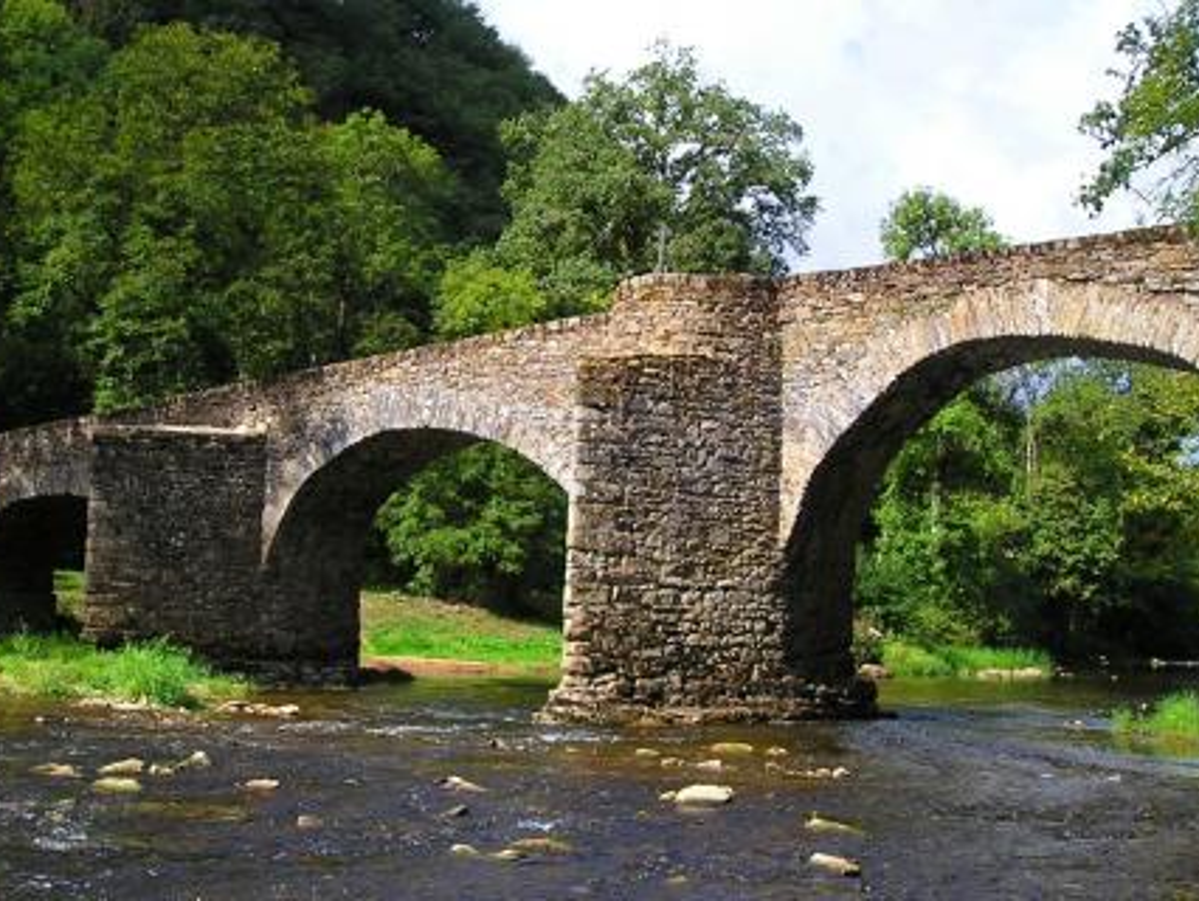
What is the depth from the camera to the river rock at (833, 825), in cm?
965.6
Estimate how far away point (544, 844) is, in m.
8.797
